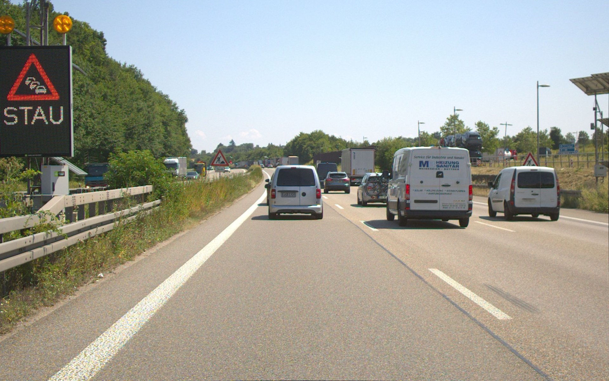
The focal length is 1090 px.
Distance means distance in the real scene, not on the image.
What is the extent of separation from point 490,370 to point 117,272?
913 cm

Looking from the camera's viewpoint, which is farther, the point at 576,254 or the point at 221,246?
the point at 221,246

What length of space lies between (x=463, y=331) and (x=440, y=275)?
6.15 m

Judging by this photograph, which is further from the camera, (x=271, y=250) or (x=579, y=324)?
(x=271, y=250)

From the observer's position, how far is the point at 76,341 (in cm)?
1014

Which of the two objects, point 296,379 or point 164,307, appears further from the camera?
point 164,307

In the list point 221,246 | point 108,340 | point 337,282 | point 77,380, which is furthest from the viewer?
point 221,246

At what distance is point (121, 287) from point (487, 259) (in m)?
7.77

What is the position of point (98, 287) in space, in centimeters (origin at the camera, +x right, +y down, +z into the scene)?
(-278, 136, 1477)

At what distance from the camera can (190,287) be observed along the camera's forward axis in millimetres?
14872

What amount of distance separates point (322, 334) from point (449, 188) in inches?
758

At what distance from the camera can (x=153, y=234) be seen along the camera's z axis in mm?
21623

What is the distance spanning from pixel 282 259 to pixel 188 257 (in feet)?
6.05

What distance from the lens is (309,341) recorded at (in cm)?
1021

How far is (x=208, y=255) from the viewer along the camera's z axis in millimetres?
20243

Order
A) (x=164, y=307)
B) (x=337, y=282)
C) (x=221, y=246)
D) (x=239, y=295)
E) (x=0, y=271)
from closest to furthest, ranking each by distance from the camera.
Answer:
(x=0, y=271) → (x=164, y=307) → (x=239, y=295) → (x=337, y=282) → (x=221, y=246)

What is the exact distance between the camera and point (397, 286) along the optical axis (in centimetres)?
1518

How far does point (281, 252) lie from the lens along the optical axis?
21.4 meters

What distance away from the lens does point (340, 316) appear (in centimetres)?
1198

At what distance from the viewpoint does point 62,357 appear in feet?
30.1

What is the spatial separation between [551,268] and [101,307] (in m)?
8.58

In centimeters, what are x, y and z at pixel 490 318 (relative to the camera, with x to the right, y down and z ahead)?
(205, 143, 1184)

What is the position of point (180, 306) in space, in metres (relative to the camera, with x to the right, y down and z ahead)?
(-1.44, 1.41, 12.88)
